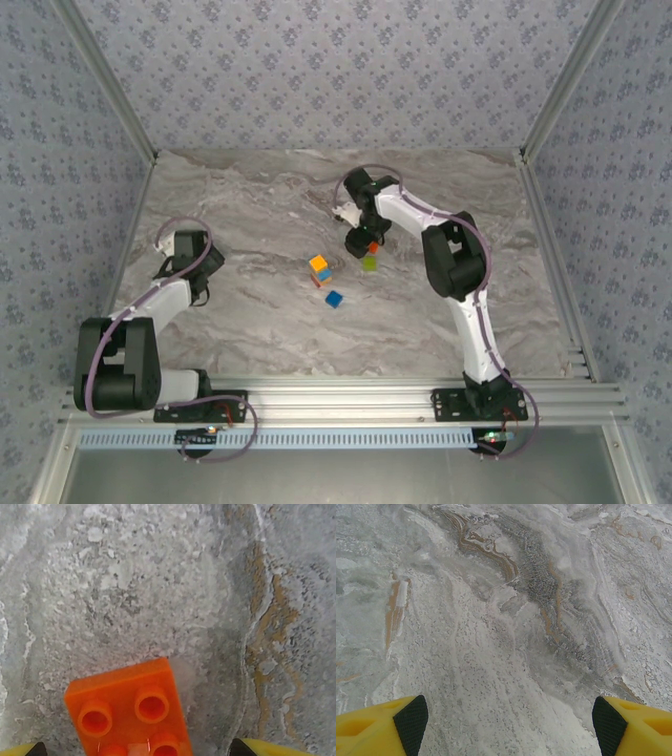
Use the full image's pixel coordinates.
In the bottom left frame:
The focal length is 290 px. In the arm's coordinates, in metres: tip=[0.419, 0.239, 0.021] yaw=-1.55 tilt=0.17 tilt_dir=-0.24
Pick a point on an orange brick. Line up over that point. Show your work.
Orange brick: at (134, 733)
Where the gripper would land: (138, 753)
Gap right in the picture ≈ -0.002 m
Gap up in the picture ≈ 0.012 m
Picture right, in the arm's axes = (cos(yaw), sin(yaw)) = (cos(-1.55), sin(-1.55)) = (0.021, -1.000)
Picture up, in the arm's axes = (-sin(yaw), cos(yaw)) = (1.000, 0.021)
Move = gap right * picture right + gap up * picture up = -0.002 * (0.021, -1.000) + 0.012 * (1.000, 0.021) = (0.012, 0.002) m
New position = tip + move = (0.419, 0.239) + (0.012, 0.002) = (0.431, 0.241) m
Distance to move = sqrt(0.012^2 + 0.002^2) = 0.012 m
Lined up before the move (within 0.02 m)? 0.012 < 0.02, so yes
